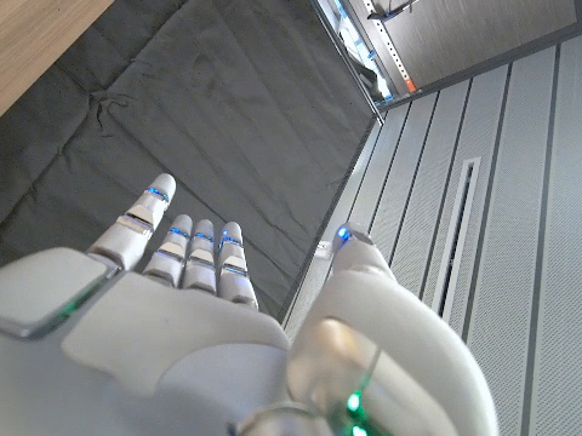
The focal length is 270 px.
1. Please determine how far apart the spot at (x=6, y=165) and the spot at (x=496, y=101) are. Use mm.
Approximately 2085 millimetres.
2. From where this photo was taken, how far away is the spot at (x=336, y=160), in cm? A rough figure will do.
I'd estimate 106 centimetres.
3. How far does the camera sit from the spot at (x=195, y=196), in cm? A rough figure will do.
It's 68 centimetres away.
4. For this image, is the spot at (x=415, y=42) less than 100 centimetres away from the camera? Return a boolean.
false
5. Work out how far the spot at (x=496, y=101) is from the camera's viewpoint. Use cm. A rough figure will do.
Depth: 166 centimetres.
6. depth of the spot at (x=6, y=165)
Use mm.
Approximately 391 millimetres.
